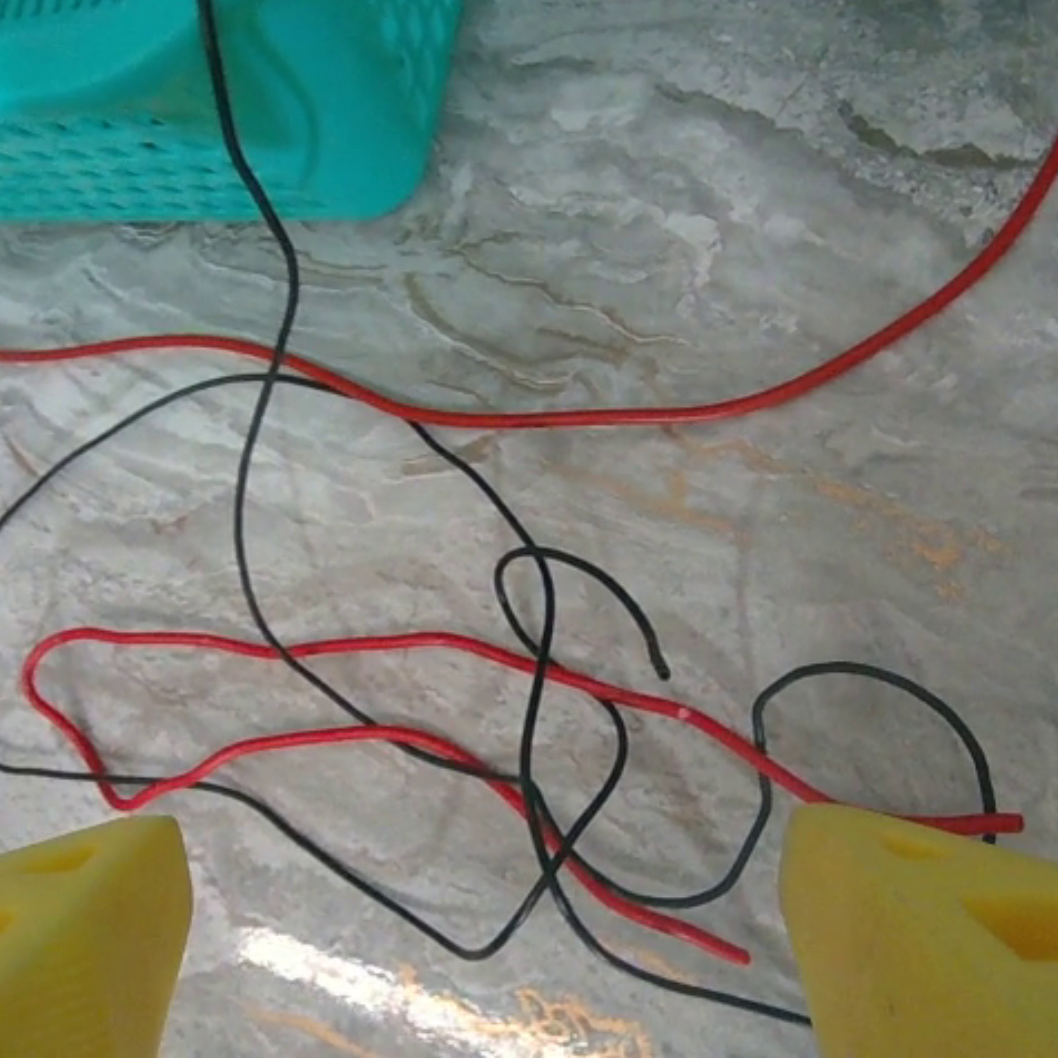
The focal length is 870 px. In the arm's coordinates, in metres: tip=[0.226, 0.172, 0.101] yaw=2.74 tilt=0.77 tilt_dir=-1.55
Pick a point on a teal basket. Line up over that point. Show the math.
Teal basket: at (63, 112)
Where the gripper would land: (650, 801)
Error right in the picture: about -0.054 m
Error up in the picture: about 0.098 m
Picture right, in the arm's axes = (cos(yaw), sin(yaw)) = (cos(2.74), sin(2.74)) = (-0.920, 0.391)
Picture up, in the arm's axes = (-sin(yaw), cos(yaw)) = (-0.391, -0.920)
Move = error right * picture right + error up * picture up = -0.054 * (-0.920, 0.391) + 0.098 * (-0.391, -0.920) = (0.011, -0.111) m
Target = tip + move = (0.226, 0.172) + (0.011, -0.111) = (0.237, 0.061) m
Distance to move = sqrt(0.011^2 + (-0.111)^2) = 0.112 m
Lined up before moving (within 0.02 m)? 0.112 >= 0.02, so no
